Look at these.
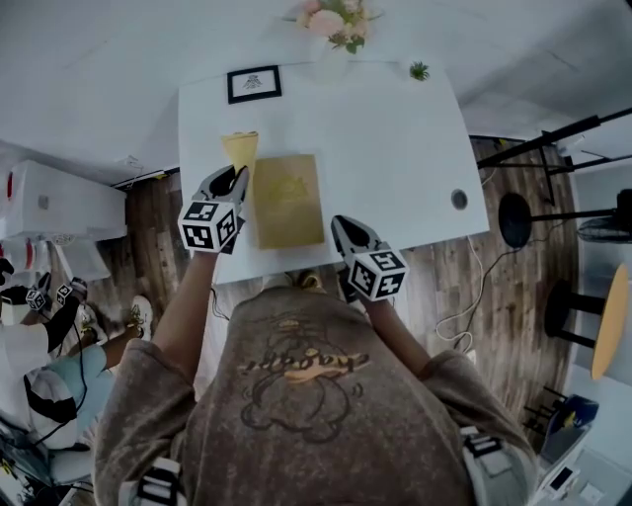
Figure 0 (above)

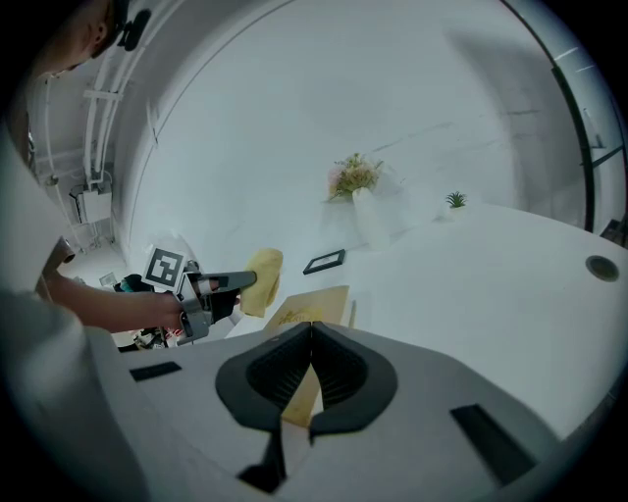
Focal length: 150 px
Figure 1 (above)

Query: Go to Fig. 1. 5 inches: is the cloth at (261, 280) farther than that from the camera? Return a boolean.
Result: True
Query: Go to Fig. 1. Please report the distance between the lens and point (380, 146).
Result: Looks like 17.0 inches.
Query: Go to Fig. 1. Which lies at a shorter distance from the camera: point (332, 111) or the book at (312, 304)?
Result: The closer one is the book at (312, 304).
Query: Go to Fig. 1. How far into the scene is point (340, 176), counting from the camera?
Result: Somewhere near 16.0 inches.
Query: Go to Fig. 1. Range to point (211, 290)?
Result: It's 8.4 inches away.
